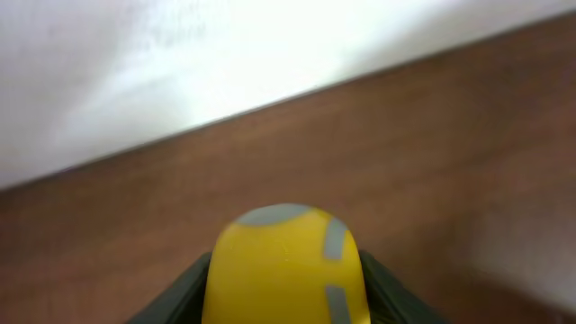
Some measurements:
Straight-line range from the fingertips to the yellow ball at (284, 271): 22 mm.
